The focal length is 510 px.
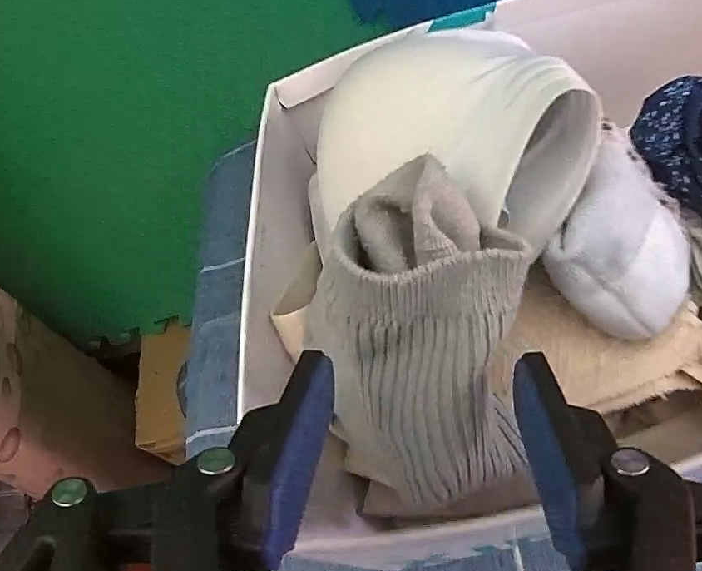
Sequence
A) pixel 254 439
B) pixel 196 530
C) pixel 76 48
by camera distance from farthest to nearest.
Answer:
pixel 76 48 > pixel 254 439 > pixel 196 530

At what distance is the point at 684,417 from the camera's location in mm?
162

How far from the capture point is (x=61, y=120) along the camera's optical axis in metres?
0.451

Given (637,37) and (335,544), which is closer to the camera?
(335,544)

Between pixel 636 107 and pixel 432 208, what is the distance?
0.814ft

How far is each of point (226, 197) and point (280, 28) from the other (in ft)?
0.500

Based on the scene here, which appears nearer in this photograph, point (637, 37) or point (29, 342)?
point (637, 37)

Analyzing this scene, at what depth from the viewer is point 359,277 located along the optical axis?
0.123m

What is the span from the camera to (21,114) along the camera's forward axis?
0.439 meters

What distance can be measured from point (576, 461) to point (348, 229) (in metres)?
0.080

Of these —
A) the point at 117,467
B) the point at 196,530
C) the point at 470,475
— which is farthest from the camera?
the point at 117,467

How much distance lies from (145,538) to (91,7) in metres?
0.442

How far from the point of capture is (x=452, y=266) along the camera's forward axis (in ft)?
0.393

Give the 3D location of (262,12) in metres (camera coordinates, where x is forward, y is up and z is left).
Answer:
(0.382, 0.225, 0.081)

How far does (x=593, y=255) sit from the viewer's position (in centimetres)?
13.7

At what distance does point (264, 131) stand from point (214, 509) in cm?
19.7

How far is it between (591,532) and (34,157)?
602 millimetres

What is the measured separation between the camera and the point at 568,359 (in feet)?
0.547

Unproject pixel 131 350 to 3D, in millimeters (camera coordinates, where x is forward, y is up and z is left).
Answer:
(758, -110, 351)

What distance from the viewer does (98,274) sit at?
2.087 feet

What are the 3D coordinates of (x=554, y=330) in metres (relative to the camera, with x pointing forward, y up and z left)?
(0.168, -0.017, -0.070)

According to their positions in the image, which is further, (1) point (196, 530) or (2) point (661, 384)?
(2) point (661, 384)

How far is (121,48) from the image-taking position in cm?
39.6
